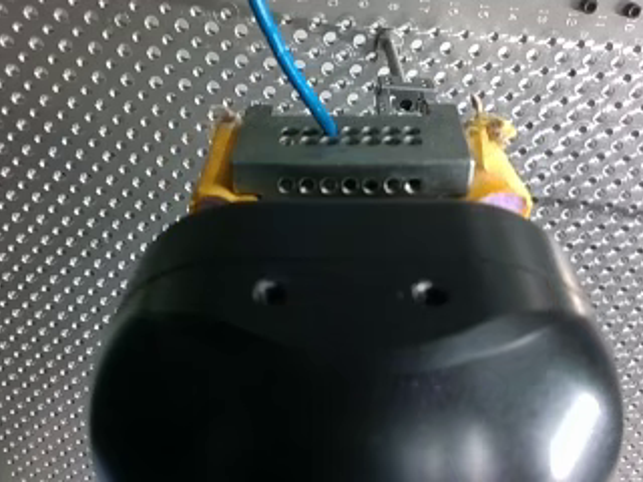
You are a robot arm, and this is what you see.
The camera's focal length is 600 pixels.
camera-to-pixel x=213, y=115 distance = 44.4cm
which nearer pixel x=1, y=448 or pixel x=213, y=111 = pixel x=213, y=111
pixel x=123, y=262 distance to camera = 51.5cm
